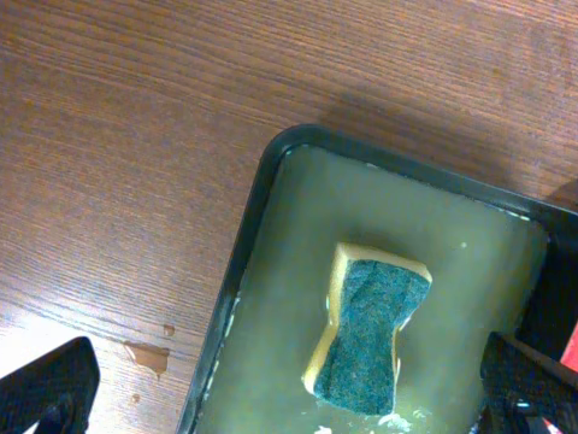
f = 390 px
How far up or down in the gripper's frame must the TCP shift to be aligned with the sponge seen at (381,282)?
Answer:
Down by 5.6 cm.
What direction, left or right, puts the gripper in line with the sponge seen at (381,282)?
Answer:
Right.
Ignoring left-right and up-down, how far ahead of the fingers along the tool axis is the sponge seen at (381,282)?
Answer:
10.9 cm.
